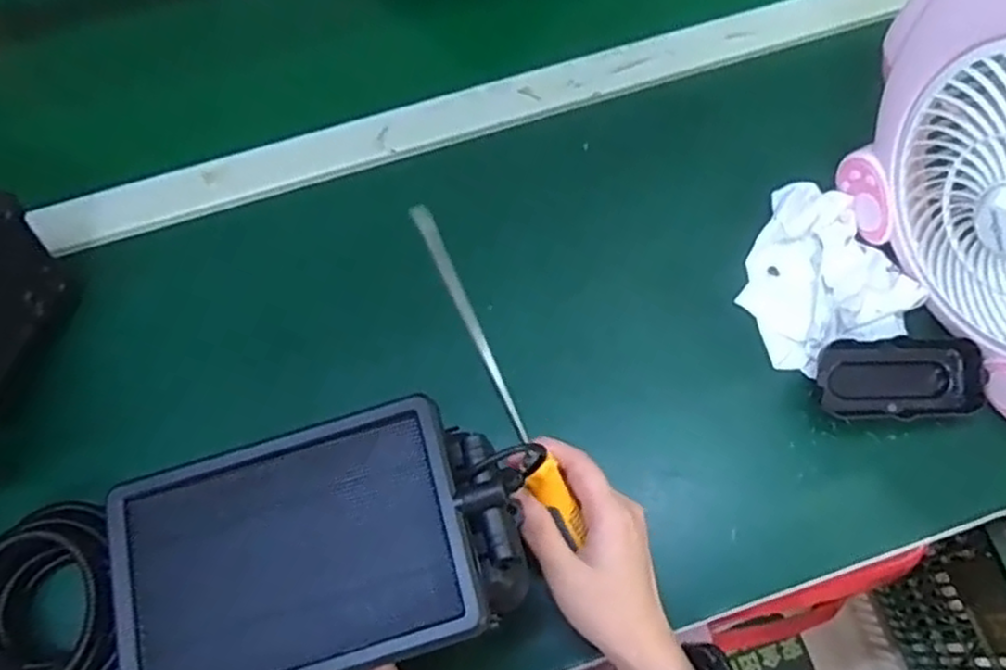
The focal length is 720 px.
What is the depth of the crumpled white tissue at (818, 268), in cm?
51.6
